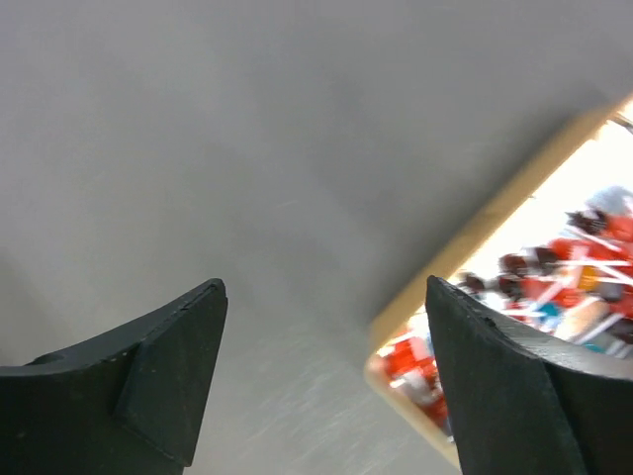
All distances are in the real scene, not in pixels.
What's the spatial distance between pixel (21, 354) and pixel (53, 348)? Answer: Approx. 0.026 m
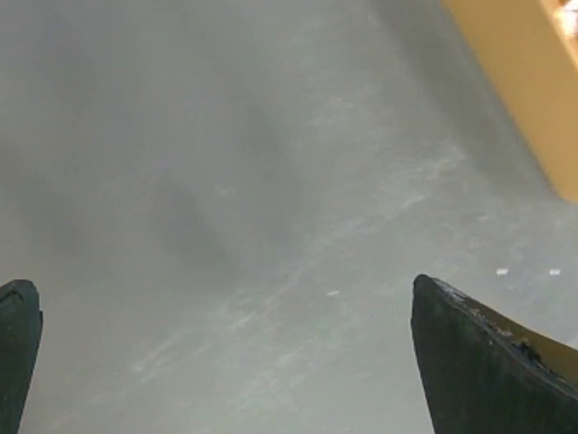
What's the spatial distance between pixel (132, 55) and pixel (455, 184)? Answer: Approx. 0.120 m
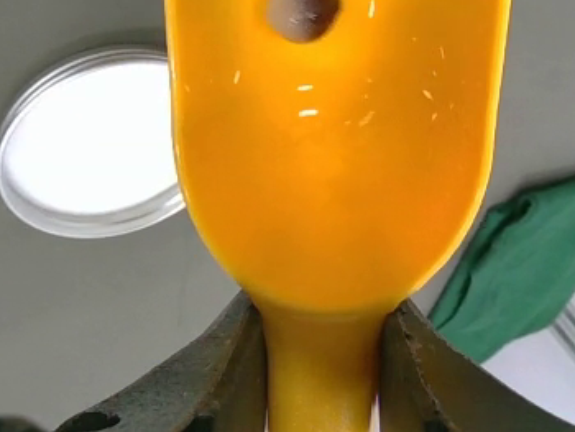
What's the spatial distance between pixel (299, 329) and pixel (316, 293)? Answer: Approx. 0.008 m
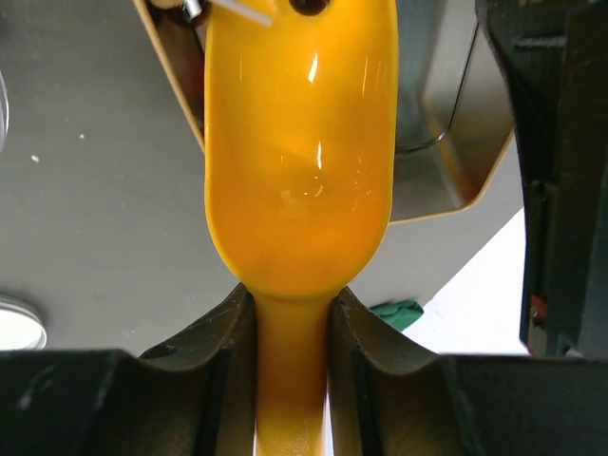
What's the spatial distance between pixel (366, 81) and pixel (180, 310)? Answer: Approx. 0.241 m
